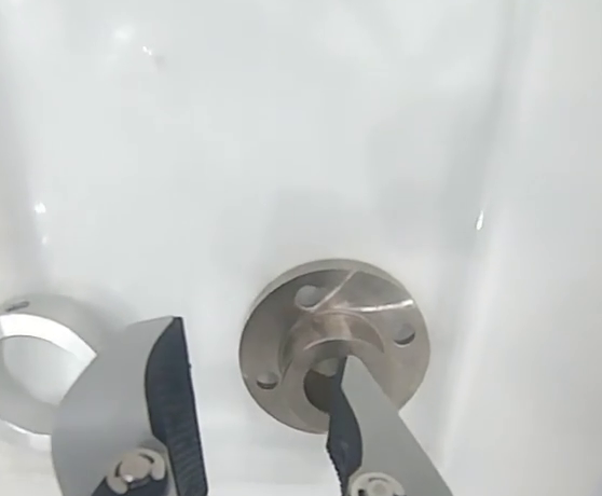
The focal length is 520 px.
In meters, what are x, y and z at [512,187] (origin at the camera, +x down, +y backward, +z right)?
(-0.015, -0.151, 0.056)

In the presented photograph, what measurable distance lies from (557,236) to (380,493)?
101 millimetres

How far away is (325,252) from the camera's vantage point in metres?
0.155

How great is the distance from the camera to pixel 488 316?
0.162 metres

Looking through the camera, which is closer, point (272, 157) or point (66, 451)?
point (66, 451)

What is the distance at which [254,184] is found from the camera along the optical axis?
5.83 inches

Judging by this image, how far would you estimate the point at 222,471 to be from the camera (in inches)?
6.81

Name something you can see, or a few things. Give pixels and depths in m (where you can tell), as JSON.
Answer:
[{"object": "flanged disc", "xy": [284, 322], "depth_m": 0.153}, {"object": "metal ring", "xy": [4, 419]}]

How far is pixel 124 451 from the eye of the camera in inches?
3.63

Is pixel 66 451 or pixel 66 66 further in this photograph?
pixel 66 66

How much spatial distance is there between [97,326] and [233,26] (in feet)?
0.298

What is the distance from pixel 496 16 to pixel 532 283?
0.230ft

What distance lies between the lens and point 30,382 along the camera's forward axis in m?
0.157

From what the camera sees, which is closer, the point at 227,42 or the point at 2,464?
the point at 227,42

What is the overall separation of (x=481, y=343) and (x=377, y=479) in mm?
89

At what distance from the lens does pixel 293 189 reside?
0.489ft

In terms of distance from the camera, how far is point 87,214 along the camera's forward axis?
147 millimetres

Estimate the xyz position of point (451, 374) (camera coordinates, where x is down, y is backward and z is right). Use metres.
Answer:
(0.041, -0.168, 0.049)
